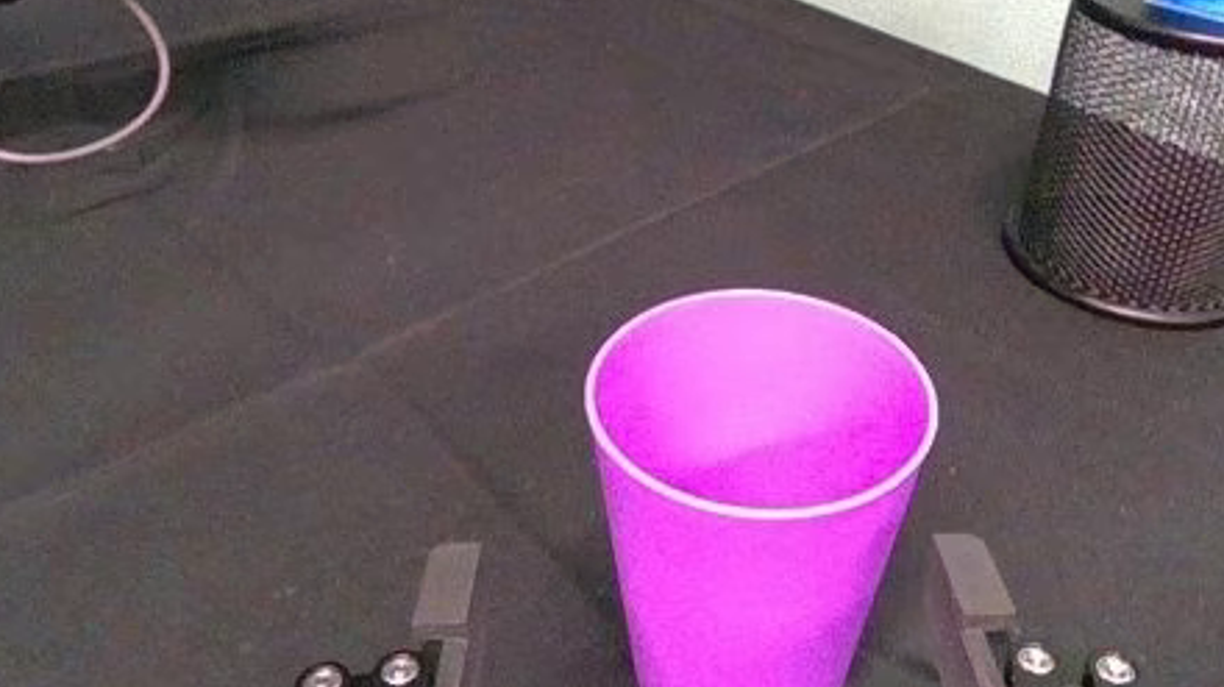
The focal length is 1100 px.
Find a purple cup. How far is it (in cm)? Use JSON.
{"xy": [760, 418], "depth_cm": 23.8}
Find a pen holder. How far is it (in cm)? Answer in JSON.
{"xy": [1180, 118], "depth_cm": 32.2}
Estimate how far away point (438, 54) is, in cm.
54.0
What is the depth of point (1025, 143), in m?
0.465
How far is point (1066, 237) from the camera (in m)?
0.365
